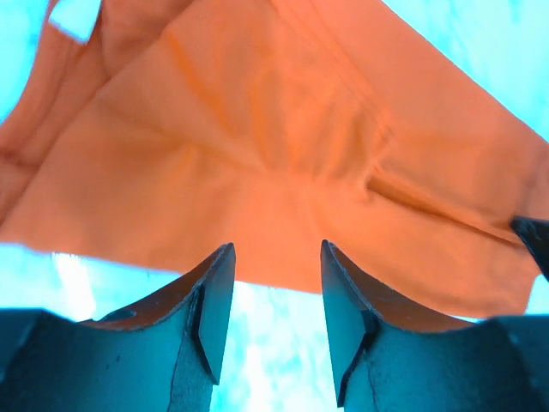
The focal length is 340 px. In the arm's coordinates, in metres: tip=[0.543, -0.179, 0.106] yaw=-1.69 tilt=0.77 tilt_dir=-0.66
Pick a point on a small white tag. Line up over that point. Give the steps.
Small white tag: pixel (73, 16)
Spot straight below the gripper: (218, 207)
Offset right in the picture ≈ -0.071 m
Offset up in the picture ≈ 0.107 m
Picture right, in the arm's axes = (cos(yaw), sin(yaw)) = (cos(-1.69), sin(-1.69)) = (-0.119, -0.993)
Picture up, in the arm's axes = (-sin(yaw), cos(yaw)) = (0.993, -0.119)
Move = offset right * picture right + offset up * picture up = -0.071 * (-0.119, -0.993) + 0.107 * (0.993, -0.119) = (0.115, 0.058) m
Target = tip + move = (0.543, -0.179) + (0.115, 0.058) = (0.658, -0.121) m
Distance to move = sqrt(0.115^2 + 0.058^2) = 0.129 m
Lined up before the move (within 0.02 m)? 0.129 >= 0.02, so no
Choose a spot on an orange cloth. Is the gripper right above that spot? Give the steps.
Orange cloth: pixel (273, 128)
Spot straight below the gripper: (218, 207)
Offset right in the picture ≈ 0.040 m
Offset up in the picture ≈ 0.051 m
Picture right, in the arm's axes = (cos(yaw), sin(yaw)) = (cos(-1.69), sin(-1.69)) = (-0.119, -0.993)
Picture up, in the arm's axes = (-sin(yaw), cos(yaw)) = (0.993, -0.119)
Move = offset right * picture right + offset up * picture up = 0.040 * (-0.119, -0.993) + 0.051 * (0.993, -0.119) = (0.046, -0.046) m
Target = tip + move = (0.543, -0.179) + (0.046, -0.046) = (0.589, -0.225) m
Distance to move = sqrt(0.046^2 + (-0.046)^2) = 0.065 m
Lined up (within 0.02 m)? 0.065 >= 0.02, so no
